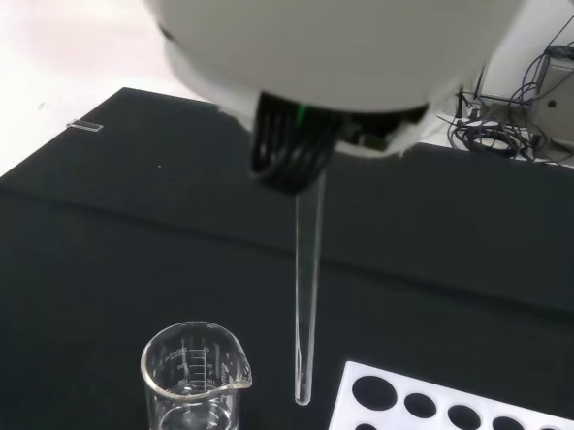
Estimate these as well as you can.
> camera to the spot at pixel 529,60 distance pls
Approximately 9.9 feet.
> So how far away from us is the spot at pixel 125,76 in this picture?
Approximately 9.6 feet.
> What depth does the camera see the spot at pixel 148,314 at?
Approximately 1.8 feet.
